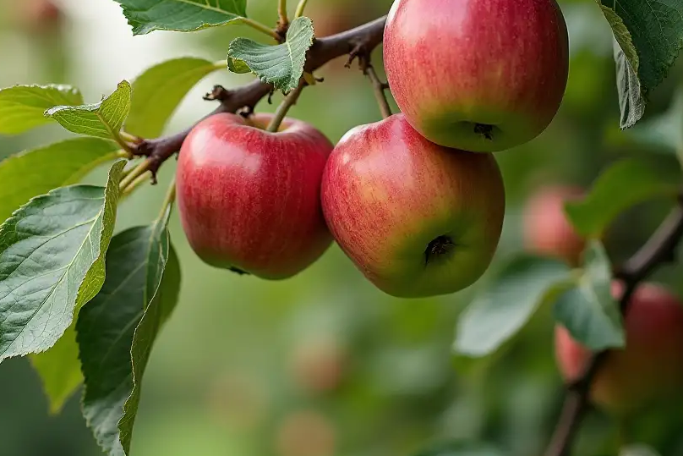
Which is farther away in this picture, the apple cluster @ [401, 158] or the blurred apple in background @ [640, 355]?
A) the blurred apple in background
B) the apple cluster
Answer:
A
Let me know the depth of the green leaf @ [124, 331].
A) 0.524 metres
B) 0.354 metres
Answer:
A
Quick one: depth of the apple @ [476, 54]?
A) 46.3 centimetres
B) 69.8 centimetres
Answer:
A
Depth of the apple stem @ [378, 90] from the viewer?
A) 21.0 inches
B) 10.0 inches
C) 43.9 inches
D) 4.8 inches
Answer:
A
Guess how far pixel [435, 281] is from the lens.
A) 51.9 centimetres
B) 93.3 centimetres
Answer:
A
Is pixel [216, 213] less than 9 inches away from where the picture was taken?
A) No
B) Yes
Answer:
A
